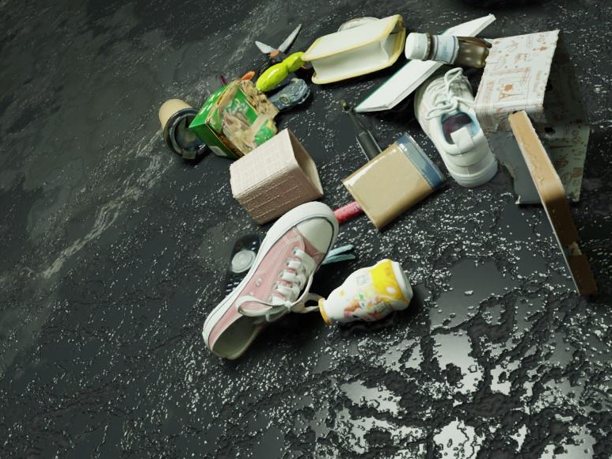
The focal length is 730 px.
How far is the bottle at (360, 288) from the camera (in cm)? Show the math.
Opposite edges: (321, 314), (408, 278)
Actual span across the view ≈ 11.3 cm
Span in the image = √((408 - 321)² + (314 - 278)²) = 94 px
Distance from the camera = focal length × actual span / span in the image = 730 × 11.3 / 94 = 87.8 cm
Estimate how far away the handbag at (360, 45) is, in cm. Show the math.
Opposite edges: (302, 59), (405, 28)
Actual span across the view ≈ 18.7 cm
Span in the image = √((405 - 302)² + (59 - 28)²) = 108 px
Distance from the camera = focal length × actual span / span in the image = 730 × 18.7 / 108 = 126.4 cm
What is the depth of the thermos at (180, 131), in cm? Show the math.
Opposite edges: (174, 98), (190, 160)
Actual span across the view ≈ 11.7 cm
Span in the image = √((190 - 174)² + (160 - 98)²) = 64 px
Distance from the camera = focal length × actual span / span in the image = 730 × 11.7 / 64 = 133.5 cm
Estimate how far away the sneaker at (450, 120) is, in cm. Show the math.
Opposite edges: (434, 76), (473, 187)
Actual span across the view ≈ 16.2 cm
Span in the image = √((473 - 434)² + (187 - 76)²) = 118 px
Distance from the camera = focal length × actual span / span in the image = 730 × 16.2 / 118 = 100.2 cm
